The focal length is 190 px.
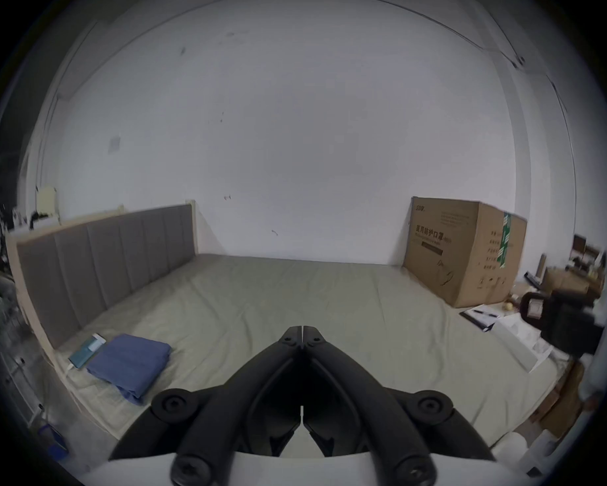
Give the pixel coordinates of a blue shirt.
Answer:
[129,363]

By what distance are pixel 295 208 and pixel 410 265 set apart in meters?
0.86

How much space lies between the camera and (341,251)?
122.5cm

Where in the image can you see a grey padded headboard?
(103, 260)

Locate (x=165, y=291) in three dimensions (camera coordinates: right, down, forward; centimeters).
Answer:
(-61.1, 21.1, 66.7)

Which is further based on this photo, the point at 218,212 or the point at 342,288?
the point at 218,212

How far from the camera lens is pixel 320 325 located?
1.885 ft

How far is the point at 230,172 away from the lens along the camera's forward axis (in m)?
1.12

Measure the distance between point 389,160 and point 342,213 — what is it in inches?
19.16

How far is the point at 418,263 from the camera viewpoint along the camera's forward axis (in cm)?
102.7

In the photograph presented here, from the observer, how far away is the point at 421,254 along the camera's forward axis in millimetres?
1003

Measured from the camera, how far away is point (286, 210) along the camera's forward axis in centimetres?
117.8

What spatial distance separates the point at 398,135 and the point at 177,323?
5.083 ft

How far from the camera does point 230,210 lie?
1.18 metres

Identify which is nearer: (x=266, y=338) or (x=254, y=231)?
(x=266, y=338)

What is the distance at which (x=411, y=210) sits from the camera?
3.754 ft

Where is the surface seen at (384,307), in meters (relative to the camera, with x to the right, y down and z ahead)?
(0.327, 0.260, 0.680)

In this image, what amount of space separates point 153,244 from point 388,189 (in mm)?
1419

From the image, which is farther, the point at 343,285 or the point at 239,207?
the point at 239,207
